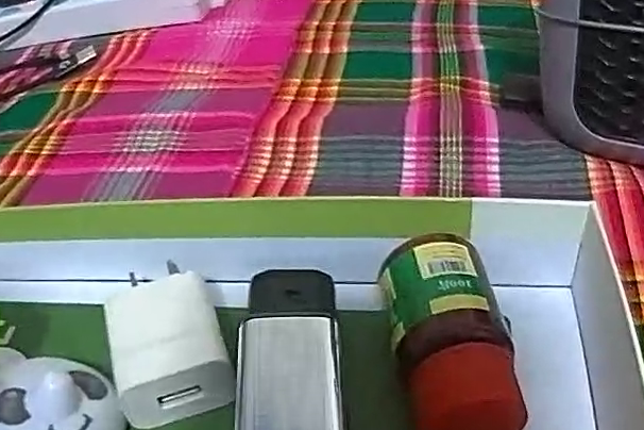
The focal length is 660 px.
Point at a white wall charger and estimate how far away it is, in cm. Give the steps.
Position in the image: (172, 367)
Opposite edges: (111, 367), (221, 332)
Size in pixels = √((221 - 111)² + (367 - 332)²) = 115 px
Real size ≈ 3.2 cm
Depth = focal length · real size / size in pixels = 660 · 3.2 / 115 = 18.4 cm
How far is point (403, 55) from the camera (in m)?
0.328
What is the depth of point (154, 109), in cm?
31.1
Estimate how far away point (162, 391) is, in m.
0.173
